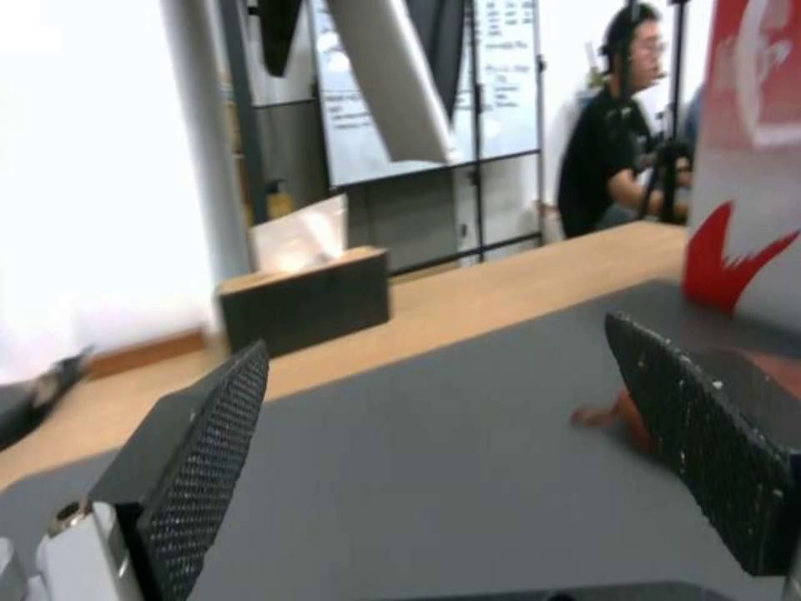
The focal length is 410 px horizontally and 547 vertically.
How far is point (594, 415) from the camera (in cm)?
36.4
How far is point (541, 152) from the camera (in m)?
2.45
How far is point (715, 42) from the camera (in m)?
0.42
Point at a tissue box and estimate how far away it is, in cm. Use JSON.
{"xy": [304, 295], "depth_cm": 51.9}
